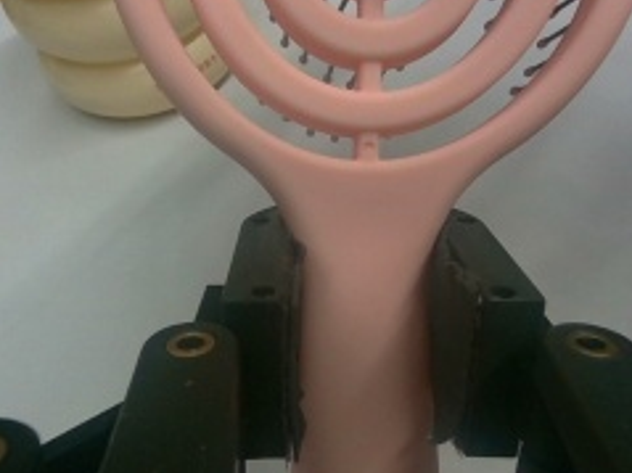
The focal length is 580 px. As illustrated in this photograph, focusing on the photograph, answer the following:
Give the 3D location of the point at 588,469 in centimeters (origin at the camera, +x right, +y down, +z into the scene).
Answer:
(2.6, 2.3, 5.6)

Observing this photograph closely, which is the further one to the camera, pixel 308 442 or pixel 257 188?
pixel 257 188

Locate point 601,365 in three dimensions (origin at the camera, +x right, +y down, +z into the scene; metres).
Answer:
(0.032, 0.015, 0.066)

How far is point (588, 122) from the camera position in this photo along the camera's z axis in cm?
24.6

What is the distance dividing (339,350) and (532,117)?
40 millimetres

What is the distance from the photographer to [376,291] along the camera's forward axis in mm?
78

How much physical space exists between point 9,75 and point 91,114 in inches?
2.66

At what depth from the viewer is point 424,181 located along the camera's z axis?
0.08m

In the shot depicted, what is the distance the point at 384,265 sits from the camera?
0.08 metres

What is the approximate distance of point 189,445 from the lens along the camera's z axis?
0.05m

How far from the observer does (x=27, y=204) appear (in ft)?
0.83

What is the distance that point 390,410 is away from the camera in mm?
79

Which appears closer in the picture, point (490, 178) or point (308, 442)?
point (308, 442)

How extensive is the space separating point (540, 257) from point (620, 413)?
16.2cm

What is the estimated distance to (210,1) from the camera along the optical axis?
0.07 m

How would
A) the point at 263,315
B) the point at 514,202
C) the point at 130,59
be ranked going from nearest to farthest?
the point at 263,315, the point at 514,202, the point at 130,59

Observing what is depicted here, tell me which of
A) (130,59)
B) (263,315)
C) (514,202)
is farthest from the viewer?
(130,59)

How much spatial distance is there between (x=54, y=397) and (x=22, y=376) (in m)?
0.02

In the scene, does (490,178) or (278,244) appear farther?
(490,178)

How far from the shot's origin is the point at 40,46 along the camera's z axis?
0.25 m

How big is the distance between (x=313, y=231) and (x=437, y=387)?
0.03 metres

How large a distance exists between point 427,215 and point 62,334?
17.9 cm

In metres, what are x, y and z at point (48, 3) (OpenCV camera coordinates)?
(-0.106, -0.092, 0.224)
